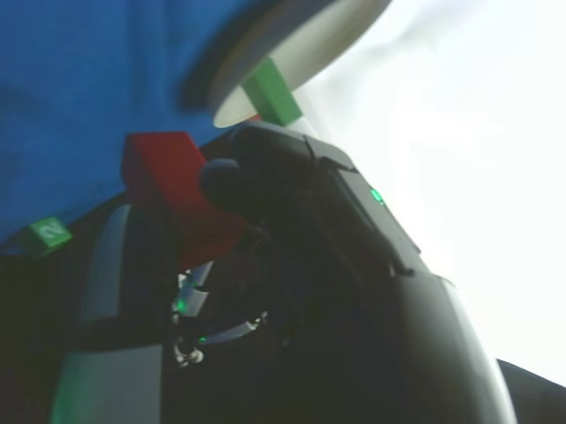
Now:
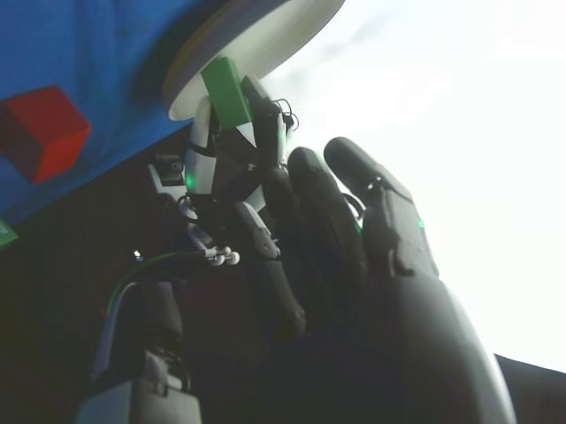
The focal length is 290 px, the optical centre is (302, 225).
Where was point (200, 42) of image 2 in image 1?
[251, 46]
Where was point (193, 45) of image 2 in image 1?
[243, 49]
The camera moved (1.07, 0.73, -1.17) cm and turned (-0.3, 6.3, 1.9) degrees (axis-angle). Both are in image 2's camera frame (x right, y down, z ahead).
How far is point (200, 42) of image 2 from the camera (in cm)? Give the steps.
In image 1: (251, 46)
Lens distortion: small
Corrected for the turn = (251, 46) rotated by (0.3, -6.3, -1.9) degrees = (211, 41)
Shift in x = 211 - 200 = 11 px
Pixels from centre = 211 - 302 = -91 px
Depth = (focal length * move right - pixels from centre * move ahead) / shift = (290 * 1.07 - (-91) * (-1.17)) / 11 = (310.3 - 106.47) / 11 = 203.83 / 11 = 18.5 cm
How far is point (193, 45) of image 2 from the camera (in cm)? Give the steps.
In image 1: (243, 49)
Lens distortion: small
Corrected for the turn = (243, 49) rotated by (0.3, -6.3, -1.9) degrees = (203, 44)
Shift in x = 203 - 193 = 10 px
Pixels from centre = 203 - 302 = -99 px
Depth = (focal length * move right - pixels from centre * move ahead) / shift = (290 * 1.07 - (-99) * (-1.17)) / 10 = (310.3 - 115.83) / 10 = 194.47 / 10 = 19.4 cm
